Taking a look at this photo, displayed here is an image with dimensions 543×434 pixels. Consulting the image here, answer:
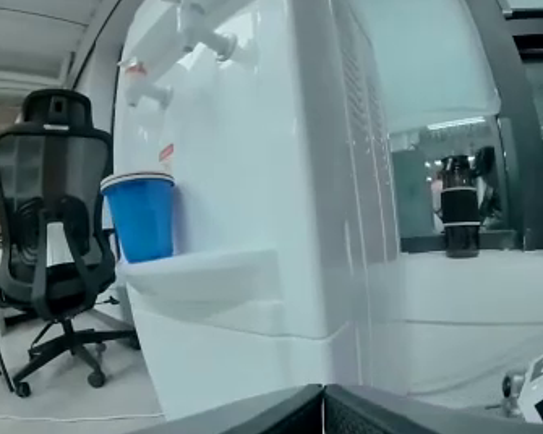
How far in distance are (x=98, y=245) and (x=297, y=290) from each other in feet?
3.784

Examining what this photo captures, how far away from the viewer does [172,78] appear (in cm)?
29.3

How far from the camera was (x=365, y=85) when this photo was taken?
0.286 meters

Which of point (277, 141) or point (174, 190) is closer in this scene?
point (277, 141)

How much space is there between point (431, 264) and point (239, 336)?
1.577 ft

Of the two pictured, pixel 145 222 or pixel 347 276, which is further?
pixel 145 222

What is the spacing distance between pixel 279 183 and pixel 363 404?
0.399 feet

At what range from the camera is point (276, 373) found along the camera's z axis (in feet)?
0.488

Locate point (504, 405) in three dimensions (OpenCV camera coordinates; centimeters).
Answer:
(16.7, 13.2, 9.2)

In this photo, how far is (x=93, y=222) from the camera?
0.985 metres

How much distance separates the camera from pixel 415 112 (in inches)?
27.15

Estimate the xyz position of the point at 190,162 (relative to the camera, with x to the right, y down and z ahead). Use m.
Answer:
(-0.083, -0.057, 0.256)

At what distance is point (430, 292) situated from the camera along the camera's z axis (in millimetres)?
376

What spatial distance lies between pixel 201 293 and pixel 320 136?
0.135 meters

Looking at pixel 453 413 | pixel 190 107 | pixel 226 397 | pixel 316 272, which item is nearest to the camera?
pixel 453 413

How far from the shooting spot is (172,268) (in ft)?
0.556

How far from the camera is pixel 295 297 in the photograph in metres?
0.139

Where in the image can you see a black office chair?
[59, 187]
